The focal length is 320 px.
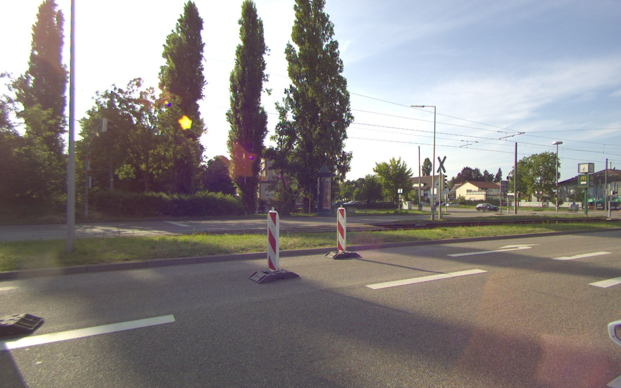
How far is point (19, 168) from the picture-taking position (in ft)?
70.1

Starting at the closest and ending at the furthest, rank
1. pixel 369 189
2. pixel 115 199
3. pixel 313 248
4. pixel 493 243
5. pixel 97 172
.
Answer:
pixel 313 248 → pixel 493 243 → pixel 115 199 → pixel 97 172 → pixel 369 189

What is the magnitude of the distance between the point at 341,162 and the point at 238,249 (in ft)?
120

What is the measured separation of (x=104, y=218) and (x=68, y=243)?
17.6 metres

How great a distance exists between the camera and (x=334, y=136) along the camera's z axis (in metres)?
40.0

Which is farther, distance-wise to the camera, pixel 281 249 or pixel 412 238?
pixel 412 238

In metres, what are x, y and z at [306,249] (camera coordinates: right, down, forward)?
(-0.11, 1.37, 8.31)

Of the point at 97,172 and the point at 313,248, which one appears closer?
the point at 313,248

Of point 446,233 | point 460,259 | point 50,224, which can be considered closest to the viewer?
point 460,259

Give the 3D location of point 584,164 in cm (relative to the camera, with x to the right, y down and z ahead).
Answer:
(2900, -303, 3380)

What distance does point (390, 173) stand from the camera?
67345 millimetres

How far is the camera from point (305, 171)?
38597 millimetres

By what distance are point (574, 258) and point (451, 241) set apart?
3.19 m

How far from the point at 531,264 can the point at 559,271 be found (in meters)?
0.56

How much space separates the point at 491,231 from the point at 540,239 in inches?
63.2

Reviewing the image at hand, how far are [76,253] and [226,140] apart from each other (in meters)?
38.2

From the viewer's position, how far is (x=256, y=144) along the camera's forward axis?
4302 cm

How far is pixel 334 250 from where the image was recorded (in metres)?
7.92

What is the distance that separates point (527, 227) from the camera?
14.0 m

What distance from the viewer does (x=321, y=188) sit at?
1339 inches

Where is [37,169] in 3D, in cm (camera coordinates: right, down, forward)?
(-1846, -158, 2182)

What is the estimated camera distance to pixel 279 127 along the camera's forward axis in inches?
1562

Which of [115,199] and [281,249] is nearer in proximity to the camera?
[281,249]
